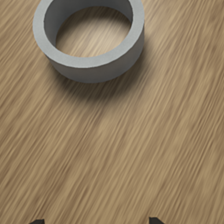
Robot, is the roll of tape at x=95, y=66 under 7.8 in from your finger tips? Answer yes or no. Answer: Yes
